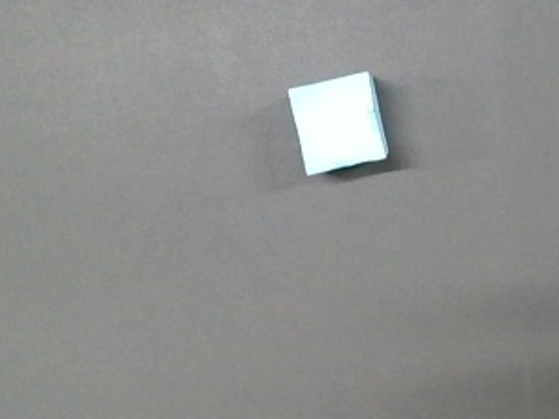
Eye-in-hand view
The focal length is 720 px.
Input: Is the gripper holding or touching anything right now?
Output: No, nothing visible
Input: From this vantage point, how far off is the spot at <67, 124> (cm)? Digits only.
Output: 60.7
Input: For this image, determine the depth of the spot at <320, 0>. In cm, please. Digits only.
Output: 55.8
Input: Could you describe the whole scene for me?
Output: A plain grey surface fills the view, with one pale bluish-white block resting on it in the upper part, slightly right of centre. The block's top is brightly lit and it is turned at a slight angle, with soft shadows around it. The rest of the surface is empty, with a darker shaded area towards the lower right.
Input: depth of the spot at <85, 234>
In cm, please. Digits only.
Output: 61.5
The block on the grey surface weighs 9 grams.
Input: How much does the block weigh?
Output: The block weighs 9 grams.
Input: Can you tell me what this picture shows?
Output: A single pale, bluish-white block with a square face sits on a plain grey surface.
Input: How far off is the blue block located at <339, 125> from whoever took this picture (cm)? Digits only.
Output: 51.9
